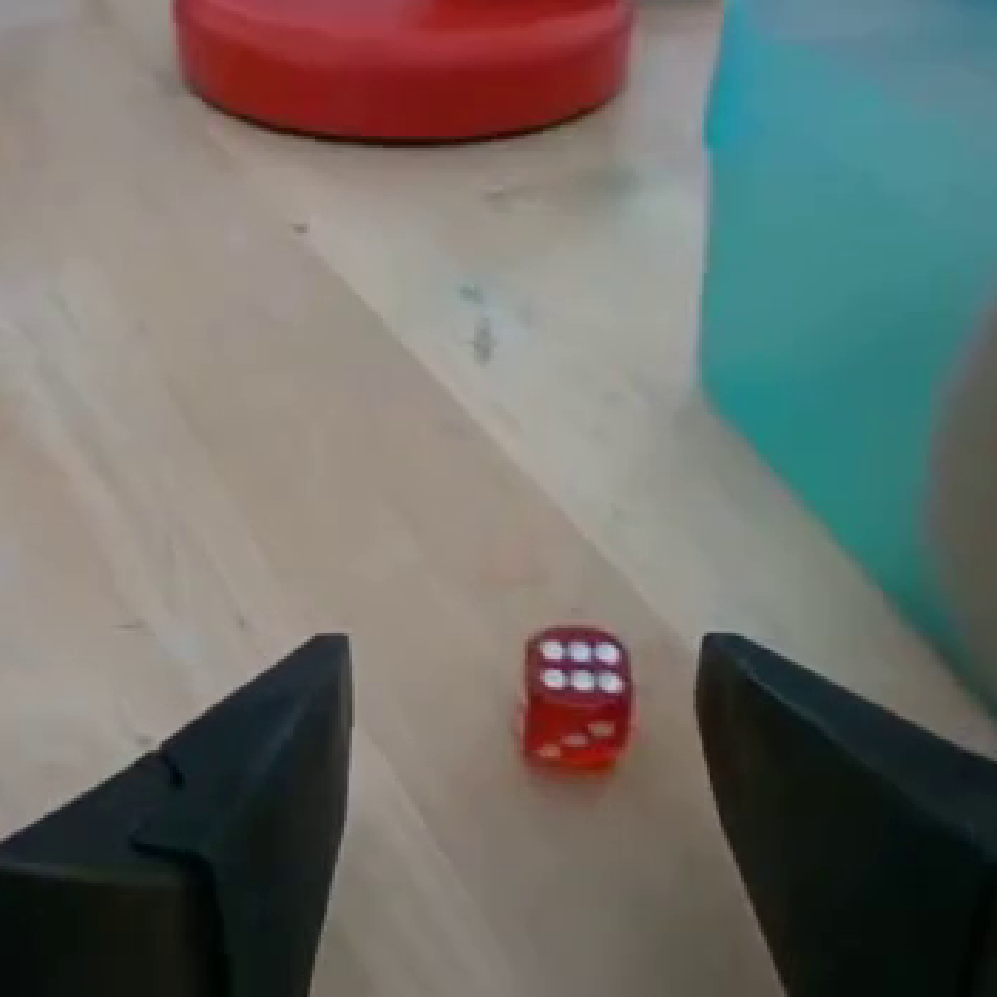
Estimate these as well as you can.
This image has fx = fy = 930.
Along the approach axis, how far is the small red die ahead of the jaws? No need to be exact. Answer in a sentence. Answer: Measured along the approach axis, the fingertips are short of the small red die by 1 centimeter.
